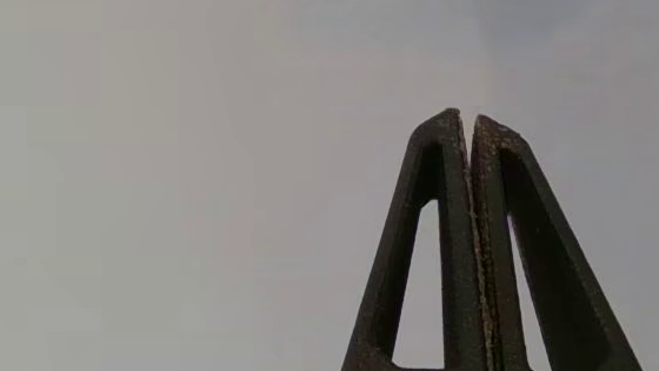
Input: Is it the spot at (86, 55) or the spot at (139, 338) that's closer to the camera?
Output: the spot at (86, 55)
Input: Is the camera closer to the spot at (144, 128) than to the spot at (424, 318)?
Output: yep
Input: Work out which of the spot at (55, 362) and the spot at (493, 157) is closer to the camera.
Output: the spot at (493, 157)
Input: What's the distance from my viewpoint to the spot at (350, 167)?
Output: 27.7 centimetres
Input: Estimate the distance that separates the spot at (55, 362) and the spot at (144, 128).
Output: 11.9 centimetres
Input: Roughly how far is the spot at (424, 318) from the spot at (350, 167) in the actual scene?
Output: 9.0 centimetres
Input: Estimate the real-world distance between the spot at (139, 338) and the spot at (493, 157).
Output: 23.6 centimetres
